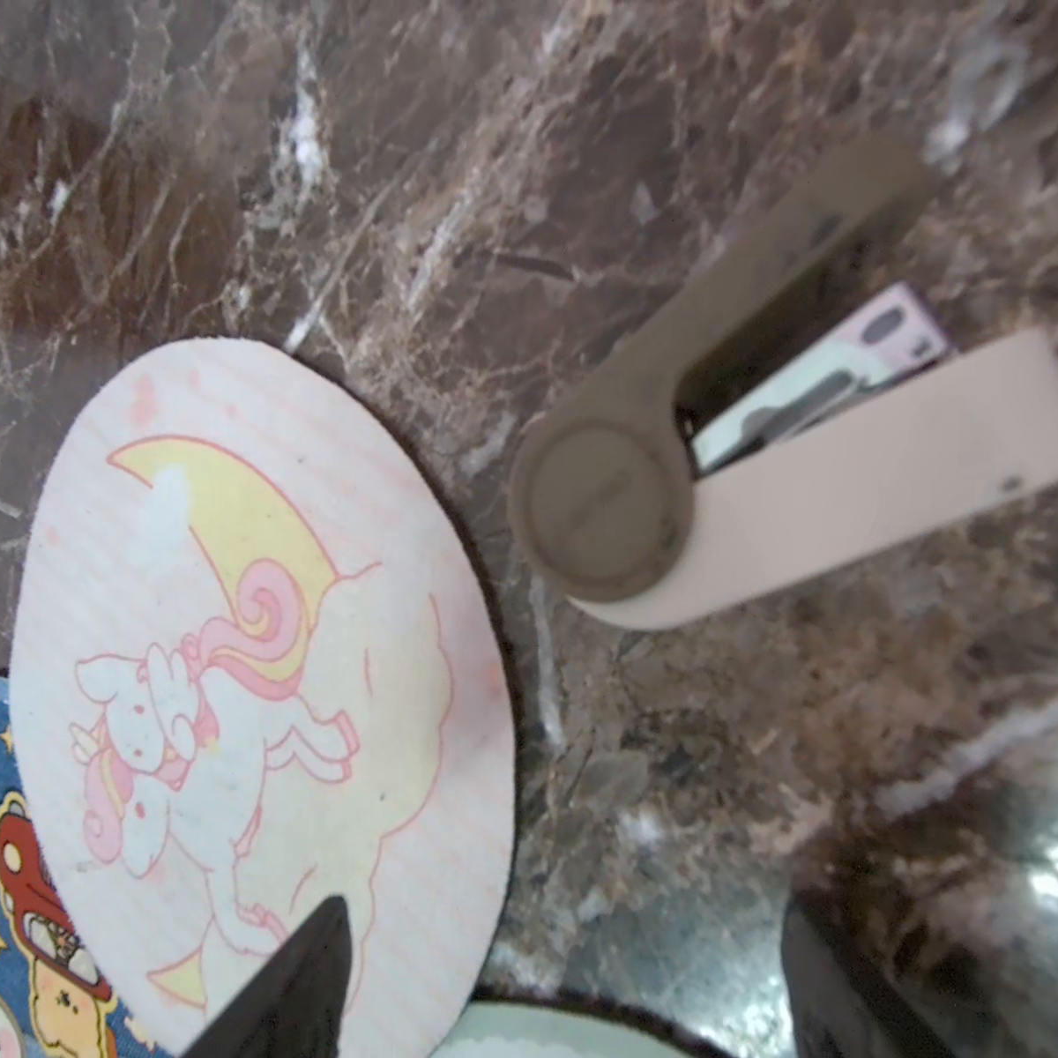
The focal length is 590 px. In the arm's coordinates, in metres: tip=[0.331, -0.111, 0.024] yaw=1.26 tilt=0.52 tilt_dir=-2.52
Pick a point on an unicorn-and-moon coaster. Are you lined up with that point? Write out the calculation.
Unicorn-and-moon coaster: pixel (259, 696)
Going straight down, the gripper lands at: (606, 801)
Offset right in the image ≈ -0.092 m
Offset up in the image ≈ 0.002 m
Image right, in the arm's axes = (cos(yaw), sin(yaw)) = (cos(1.26), sin(1.26)) = (0.306, 0.952)
Image up, in the arm's axes = (-sin(yaw), cos(yaw)) = (-0.952, 0.306)
Move = offset right × image right + offset up × image up = -0.092 × (0.306, 0.952) + 0.002 × (-0.952, 0.306) = (-0.030, -0.087) m
Target = tip + move = (0.331, -0.111) + (-0.030, -0.087) = (0.301, -0.198) m
Length of the move = √((-0.030)² + (-0.087)²) = 0.092 m
Lined up (within 0.02 m)? 0.092 ≥ 0.02, so no
